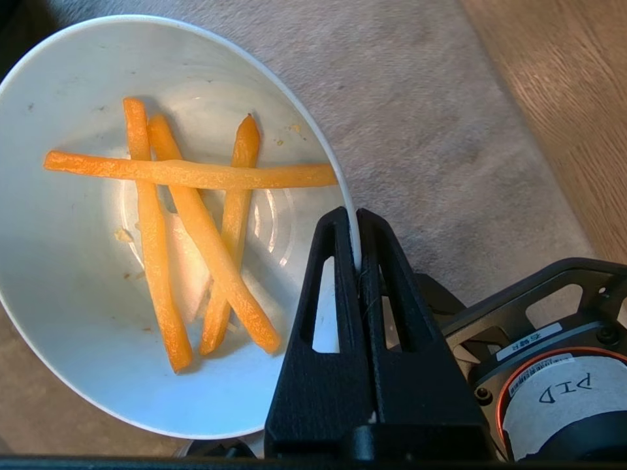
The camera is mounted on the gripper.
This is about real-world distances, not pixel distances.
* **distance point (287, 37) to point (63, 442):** 1126 millimetres
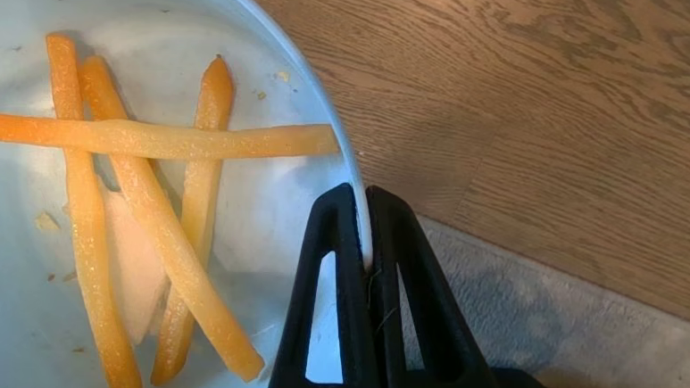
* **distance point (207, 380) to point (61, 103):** 79 millimetres
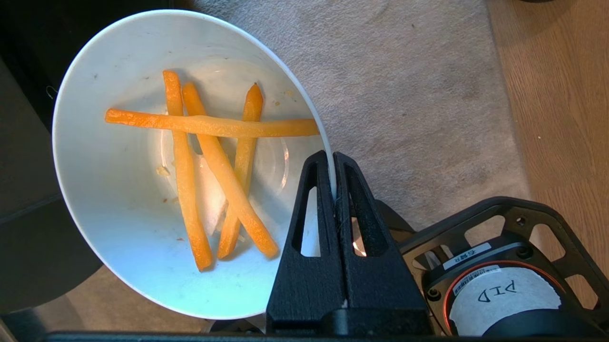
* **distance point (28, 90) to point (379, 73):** 607 millimetres
